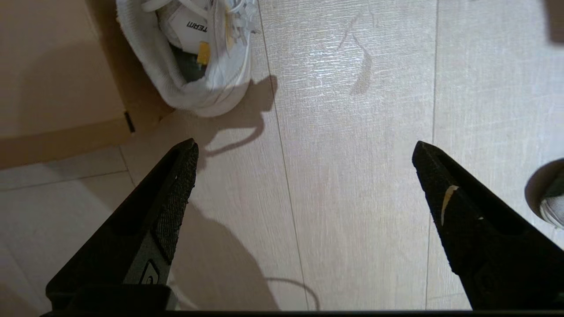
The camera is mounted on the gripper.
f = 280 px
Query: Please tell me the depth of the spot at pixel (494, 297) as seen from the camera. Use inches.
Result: 2.8
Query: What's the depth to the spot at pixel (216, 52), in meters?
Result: 0.210
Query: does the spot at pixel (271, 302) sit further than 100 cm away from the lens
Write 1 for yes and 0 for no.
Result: 0
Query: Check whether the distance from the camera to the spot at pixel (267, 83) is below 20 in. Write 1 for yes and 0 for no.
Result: 1
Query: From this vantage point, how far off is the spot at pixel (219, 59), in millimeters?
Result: 215
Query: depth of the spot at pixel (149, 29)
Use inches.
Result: 8.4
